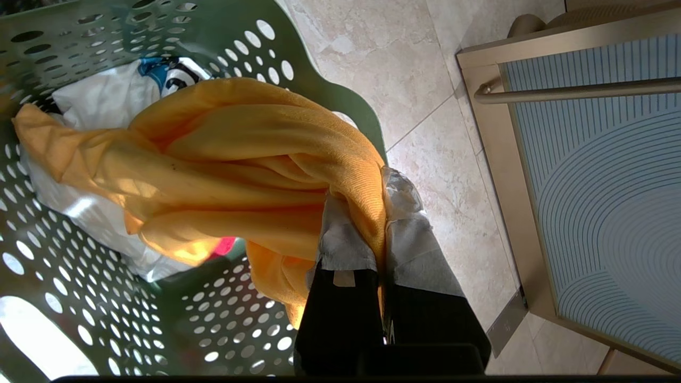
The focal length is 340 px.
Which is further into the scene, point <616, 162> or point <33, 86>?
Point <616, 162>
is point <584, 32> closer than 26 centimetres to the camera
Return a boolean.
False
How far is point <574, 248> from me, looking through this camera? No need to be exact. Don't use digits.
Ninety-five centimetres
